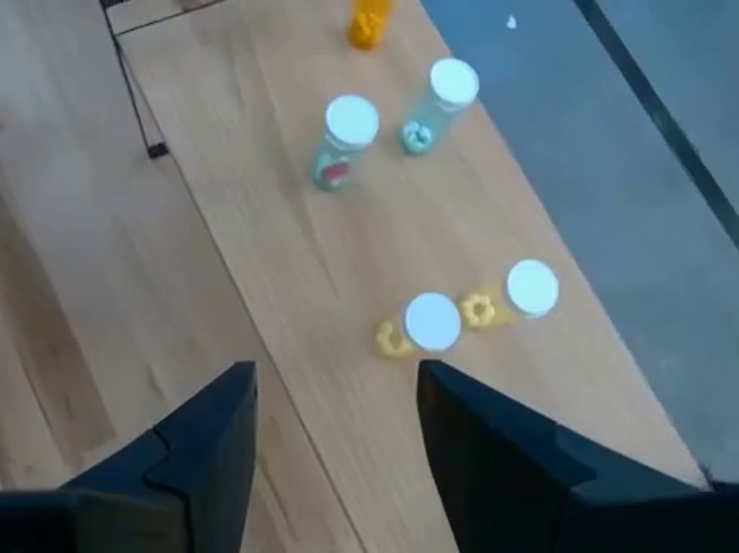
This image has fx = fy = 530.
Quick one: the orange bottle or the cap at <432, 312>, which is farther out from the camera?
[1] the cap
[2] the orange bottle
[2] the orange bottle
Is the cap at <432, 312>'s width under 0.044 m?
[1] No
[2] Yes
[2] Yes
